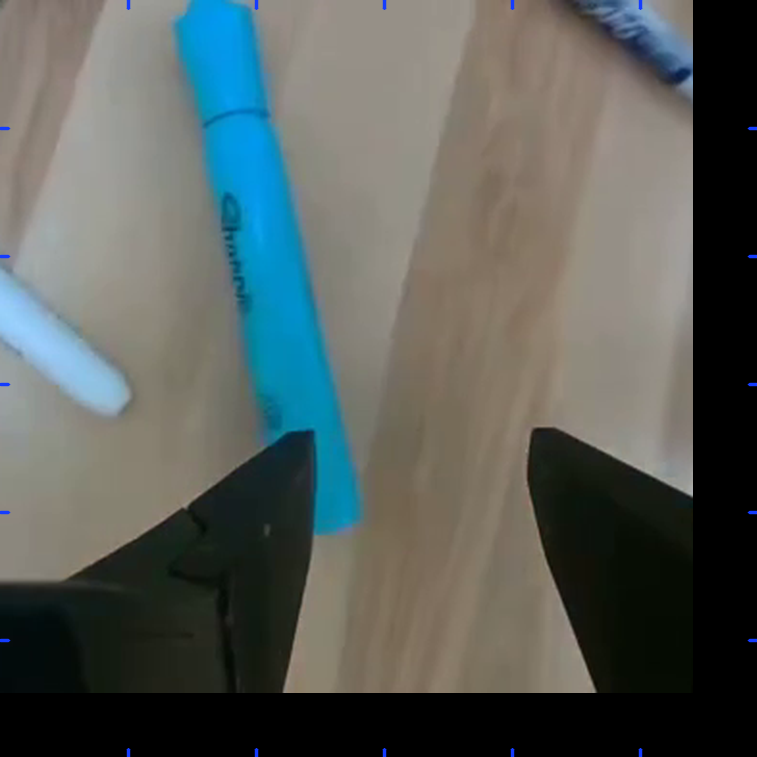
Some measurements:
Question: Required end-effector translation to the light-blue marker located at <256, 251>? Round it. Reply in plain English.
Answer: In the end effector's own frame, reaching the light-blue marker located at <256, 251> takes a move of 4 cm left, 3 cm up and 4 cm forward.

